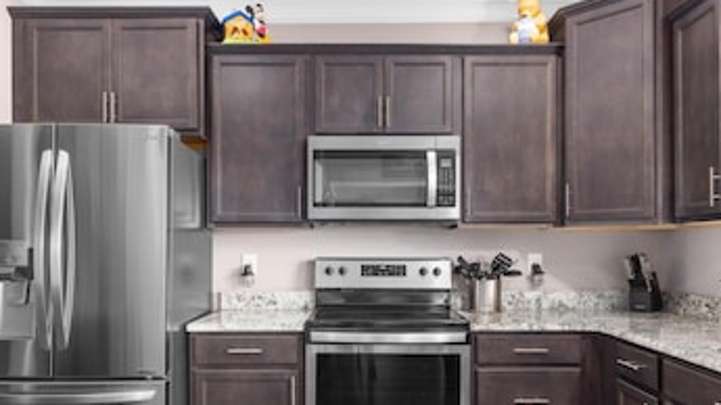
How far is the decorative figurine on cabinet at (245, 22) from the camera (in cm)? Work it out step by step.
Endpoints: (220, 22), (267, 22)
Physical size ≈ 24.4 cm
Size in pixels = 267 - 220 = 47 px
Focal length ≈ 650 px
Distance = focal length × physical size / size in pixels = 650 × 24.4 / 47 = 337.4 cm
